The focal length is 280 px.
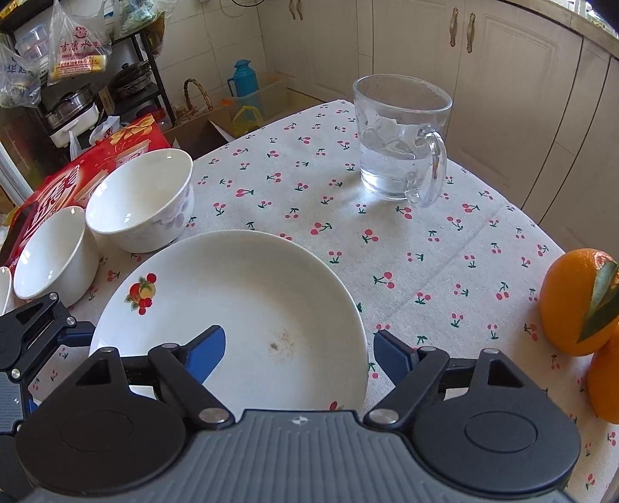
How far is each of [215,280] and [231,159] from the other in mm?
167

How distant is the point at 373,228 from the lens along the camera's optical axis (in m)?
0.232

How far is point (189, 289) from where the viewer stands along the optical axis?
8.01 inches

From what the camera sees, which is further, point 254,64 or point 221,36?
point 254,64

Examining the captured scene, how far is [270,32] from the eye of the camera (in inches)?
48.33

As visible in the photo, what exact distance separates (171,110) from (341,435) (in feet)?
4.536

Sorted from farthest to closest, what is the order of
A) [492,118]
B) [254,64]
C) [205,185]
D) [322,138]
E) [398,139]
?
[254,64] > [492,118] > [322,138] > [205,185] > [398,139]

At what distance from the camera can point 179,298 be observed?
203 mm

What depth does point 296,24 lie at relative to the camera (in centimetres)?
105.2

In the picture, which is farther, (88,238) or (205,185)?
(205,185)

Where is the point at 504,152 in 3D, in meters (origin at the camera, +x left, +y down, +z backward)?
(-0.663, -0.367, -0.706)

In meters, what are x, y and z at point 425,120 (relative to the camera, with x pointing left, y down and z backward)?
(-0.088, -0.101, -0.168)

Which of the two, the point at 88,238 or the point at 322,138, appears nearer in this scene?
the point at 88,238

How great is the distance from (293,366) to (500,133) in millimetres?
946

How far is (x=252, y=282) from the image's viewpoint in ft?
0.642

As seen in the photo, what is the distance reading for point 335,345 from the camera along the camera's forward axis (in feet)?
0.496

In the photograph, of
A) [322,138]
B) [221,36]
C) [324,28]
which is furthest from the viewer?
[221,36]

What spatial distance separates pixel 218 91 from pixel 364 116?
1.610 metres

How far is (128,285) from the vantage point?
0.185m

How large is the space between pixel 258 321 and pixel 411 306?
0.106 meters

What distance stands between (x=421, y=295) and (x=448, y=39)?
917 mm

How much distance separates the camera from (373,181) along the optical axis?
0.244 metres

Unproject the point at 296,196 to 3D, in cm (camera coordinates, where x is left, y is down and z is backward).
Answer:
(0.2, -6.3, -26.1)
